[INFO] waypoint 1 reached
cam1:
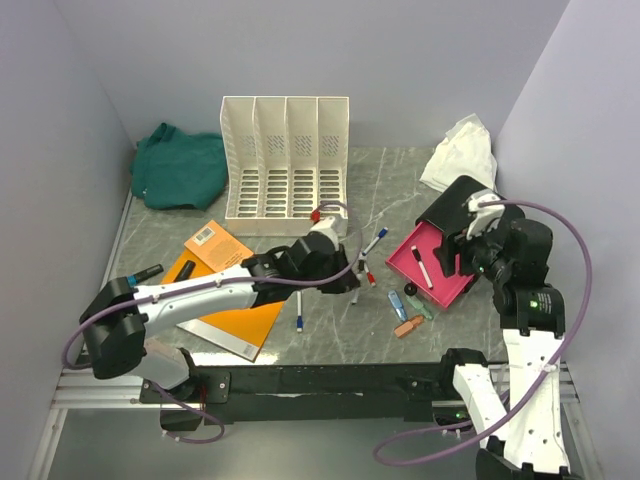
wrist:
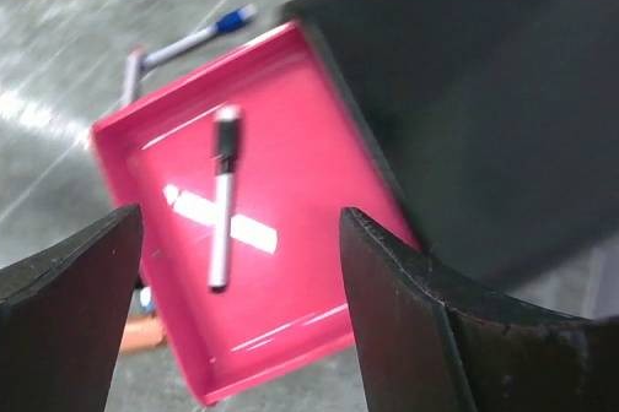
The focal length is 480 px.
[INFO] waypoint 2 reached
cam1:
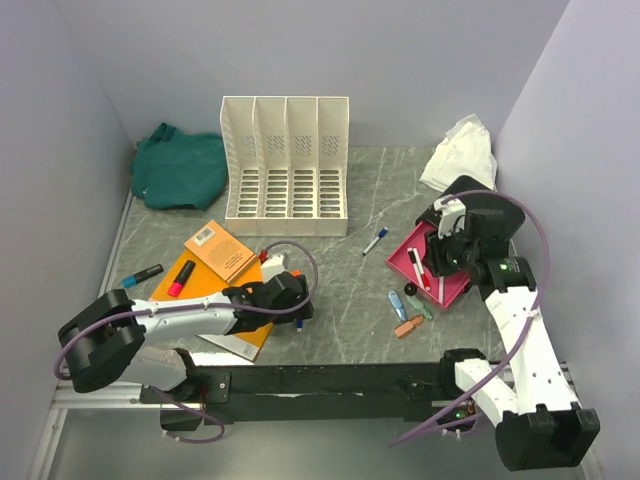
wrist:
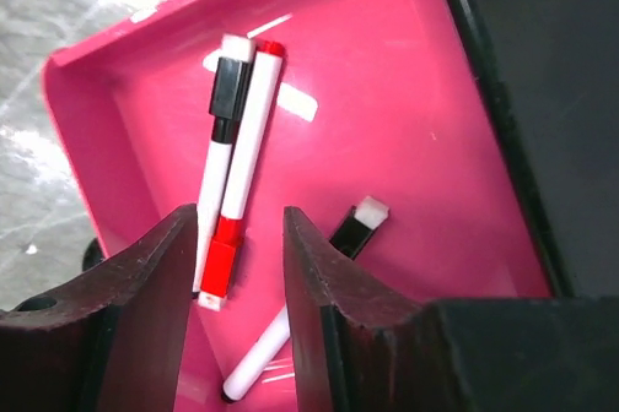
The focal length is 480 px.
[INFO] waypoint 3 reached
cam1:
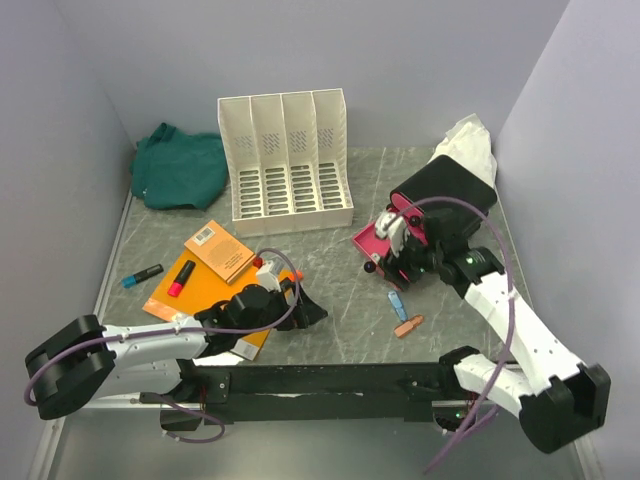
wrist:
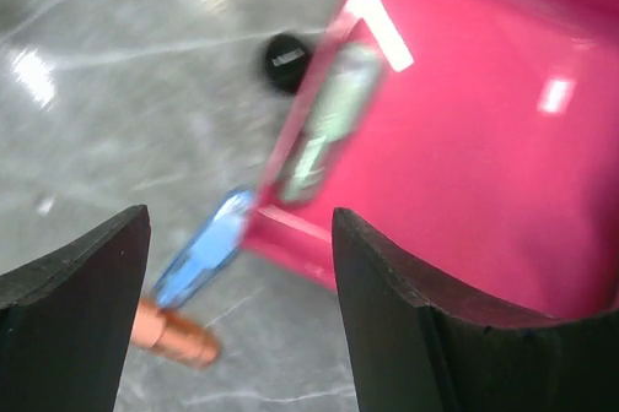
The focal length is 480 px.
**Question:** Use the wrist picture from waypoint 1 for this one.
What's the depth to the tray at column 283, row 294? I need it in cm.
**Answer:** The depth is 28 cm.

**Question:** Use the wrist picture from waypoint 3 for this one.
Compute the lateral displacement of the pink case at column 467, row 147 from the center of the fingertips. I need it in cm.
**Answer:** Looks like 11 cm to the right.

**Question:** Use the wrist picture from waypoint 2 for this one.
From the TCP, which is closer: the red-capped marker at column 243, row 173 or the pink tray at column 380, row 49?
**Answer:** It would be the red-capped marker.

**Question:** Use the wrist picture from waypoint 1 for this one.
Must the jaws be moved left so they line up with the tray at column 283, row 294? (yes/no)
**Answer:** no

